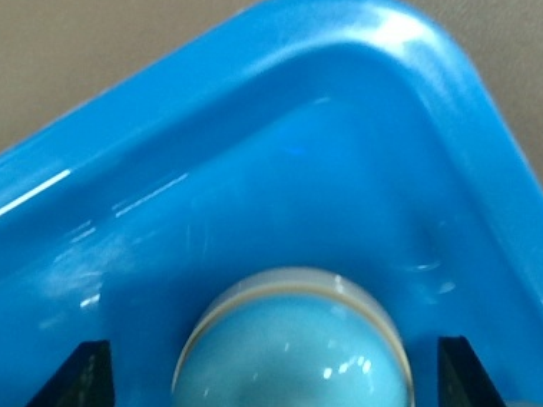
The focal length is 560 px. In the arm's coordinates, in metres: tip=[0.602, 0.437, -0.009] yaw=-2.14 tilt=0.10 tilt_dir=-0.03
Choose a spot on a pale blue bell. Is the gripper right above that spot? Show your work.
Pale blue bell: pixel (290, 374)
Going straight down, the gripper lands at: (274, 348)
Error right in the picture ~ 0.008 m
Error up in the picture ~ 0.011 m (measured parallel to the ground, though from here the point appears below the landing spot)
Picture right, in the arm's axes = (cos(yaw), sin(yaw)) = (cos(-2.14), sin(-2.14)) = (-0.539, -0.842)
Picture up, in the arm's axes = (-sin(yaw), cos(yaw)) = (0.842, -0.539)
Move = error right * picture right + error up * picture up = 0.008 * (-0.539, -0.842) + 0.011 * (0.842, -0.539) = (0.005, -0.013) m
New position = tip + move = (0.602, 0.437) + (0.005, -0.013) = (0.607, 0.424) m
Length of the move = sqrt(0.005**2 + (-0.013)**2) = 0.014 m
Lined up (within 0.02 m)? 0.014 < 0.02, so yes
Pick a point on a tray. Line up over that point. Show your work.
Tray: pixel (452, 88)
Going straight down, the gripper lands at: (274, 348)
Error right in the picture ~ 0.044 m
Error up in the picture ~ 0.074 m
Picture right, in the arm's axes = (cos(yaw), sin(yaw)) = (cos(-2.14), sin(-2.14)) = (-0.539, -0.842)
Picture up, in the arm's axes = (-sin(yaw), cos(yaw)) = (0.842, -0.539)
Move = error right * picture right + error up * picture up = 0.044 * (-0.539, -0.842) + 0.074 * (0.842, -0.539) = (0.039, -0.077) m
New position = tip + move = (0.602, 0.437) + (0.039, -0.077) = (0.641, 0.360) m
Length of the move = sqrt(0.039**2 + (-0.077)**2) = 0.086 m
Lined up to begin with (within 0.02 m)? 0.086 >= 0.02, so no
